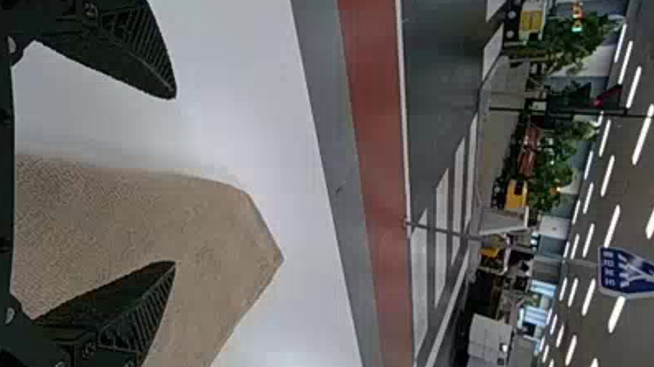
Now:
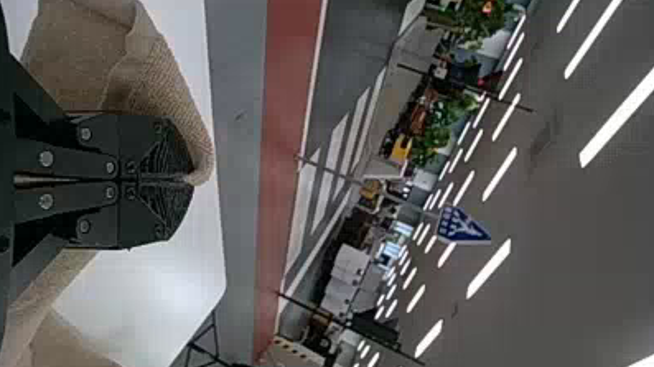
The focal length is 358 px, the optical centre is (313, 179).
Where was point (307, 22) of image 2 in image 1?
[388, 85]
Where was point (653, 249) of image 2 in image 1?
out of view
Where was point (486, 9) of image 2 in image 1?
[576, 28]
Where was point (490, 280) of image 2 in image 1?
out of view
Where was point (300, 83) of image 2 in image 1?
[393, 145]
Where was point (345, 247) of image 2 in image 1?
[478, 318]
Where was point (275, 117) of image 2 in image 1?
[375, 184]
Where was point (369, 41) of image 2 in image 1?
[454, 92]
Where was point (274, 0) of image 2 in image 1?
[353, 72]
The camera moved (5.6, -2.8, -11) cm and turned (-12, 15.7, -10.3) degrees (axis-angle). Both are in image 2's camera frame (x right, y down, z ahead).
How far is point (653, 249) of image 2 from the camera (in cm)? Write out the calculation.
In image 1: out of view, so can't triangulate
Estimated depth ≈ 237.1 cm
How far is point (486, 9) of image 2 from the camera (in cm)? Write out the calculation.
In image 1: (576, 28)
Lens distortion: small
Corrected for the turn = (576, 28) rotated by (12, -15.7, 10.3) degrees = (490, 4)
Shift in y = 4 − 9 = -5 px, too small to triangulate
Estimated depth ≈ 777.5 cm
